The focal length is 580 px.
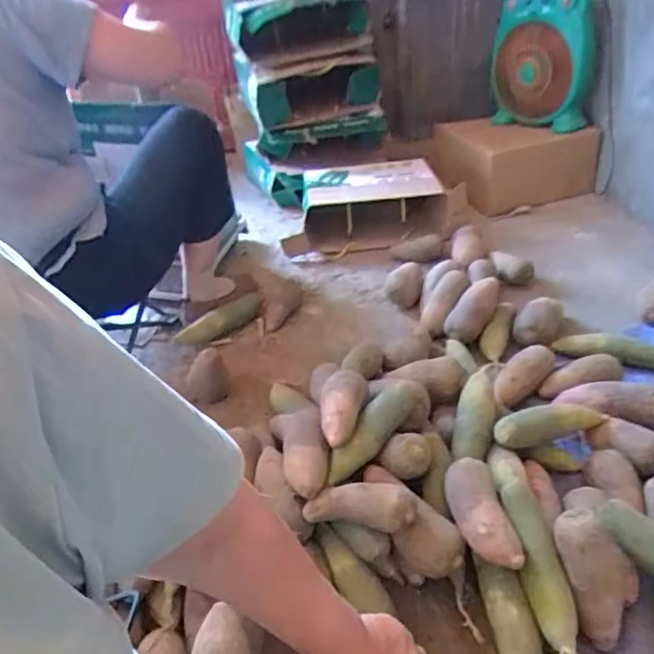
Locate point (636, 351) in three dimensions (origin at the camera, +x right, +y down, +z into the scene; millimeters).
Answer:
(571, 46, 1071)

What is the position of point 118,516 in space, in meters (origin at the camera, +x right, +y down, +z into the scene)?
(-0.085, 0.077, 0.236)

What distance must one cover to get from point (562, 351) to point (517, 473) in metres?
0.39

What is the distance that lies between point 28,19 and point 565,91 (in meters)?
1.29

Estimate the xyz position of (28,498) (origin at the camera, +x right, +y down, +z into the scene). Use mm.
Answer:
(-96, 55, 187)

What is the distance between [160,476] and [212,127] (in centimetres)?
92.9

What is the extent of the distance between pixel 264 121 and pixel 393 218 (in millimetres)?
387

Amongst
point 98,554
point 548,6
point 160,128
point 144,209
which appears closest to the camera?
point 98,554

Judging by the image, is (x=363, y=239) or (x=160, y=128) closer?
(x=160, y=128)

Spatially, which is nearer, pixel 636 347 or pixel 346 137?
pixel 636 347

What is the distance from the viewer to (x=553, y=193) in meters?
1.52

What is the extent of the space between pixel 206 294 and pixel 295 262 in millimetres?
260

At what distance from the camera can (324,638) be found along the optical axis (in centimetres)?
44.5

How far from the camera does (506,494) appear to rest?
2.485ft

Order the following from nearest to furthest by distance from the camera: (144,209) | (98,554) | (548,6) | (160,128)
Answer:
(98,554)
(160,128)
(144,209)
(548,6)

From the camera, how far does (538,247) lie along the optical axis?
4.746 feet

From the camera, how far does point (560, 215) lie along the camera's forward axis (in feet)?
5.02

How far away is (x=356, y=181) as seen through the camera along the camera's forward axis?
4.685 feet

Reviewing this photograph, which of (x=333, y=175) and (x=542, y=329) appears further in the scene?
(x=333, y=175)

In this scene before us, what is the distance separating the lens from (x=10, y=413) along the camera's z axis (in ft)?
0.58

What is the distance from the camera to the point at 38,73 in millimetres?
775

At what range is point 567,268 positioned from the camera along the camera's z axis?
1435 mm

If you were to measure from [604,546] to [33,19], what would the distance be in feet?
3.15
